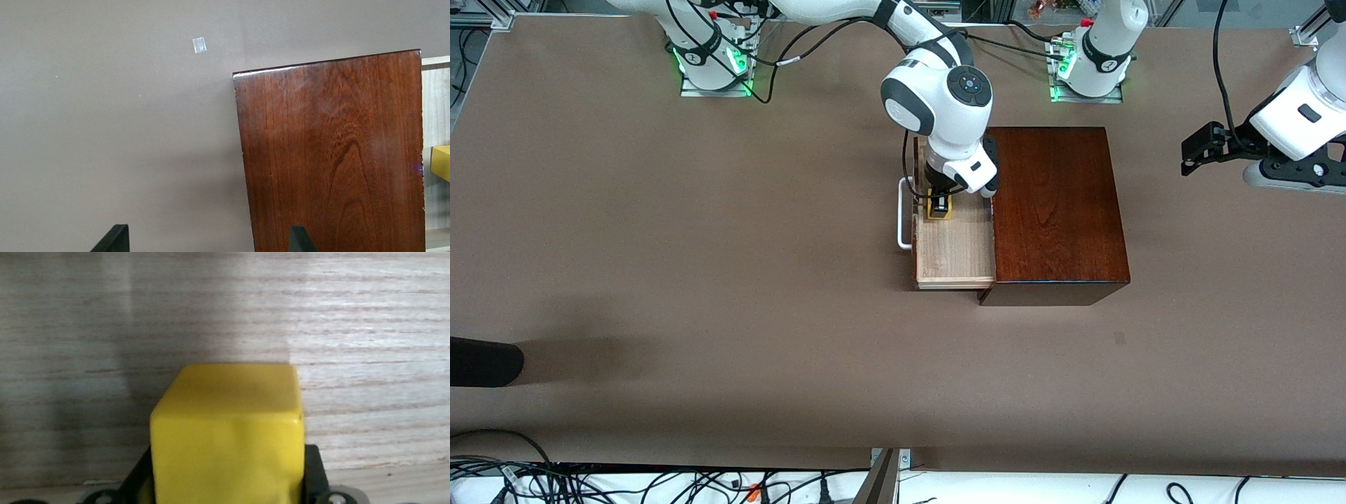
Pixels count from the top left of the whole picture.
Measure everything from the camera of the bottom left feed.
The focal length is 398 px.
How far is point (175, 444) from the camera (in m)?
0.124
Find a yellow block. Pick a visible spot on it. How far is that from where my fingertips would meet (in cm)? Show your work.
Where the fingertips would meet: at (235, 466), depth ≈ 16.4 cm
Yellow block: at (230, 451), depth ≈ 12.4 cm
Forward = object depth − fingertip depth = 12.4 − 16.4 = -4.0 cm
Right of the fingertips ≈ 0.1 cm
Down from the fingertips ≈ -1.9 cm
Total distance = √(forward² + right² + down²) = √((-4.0)² + 0.1² + (-1.9)²) = 4.4 cm
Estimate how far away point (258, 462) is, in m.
0.125
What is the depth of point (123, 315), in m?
0.163
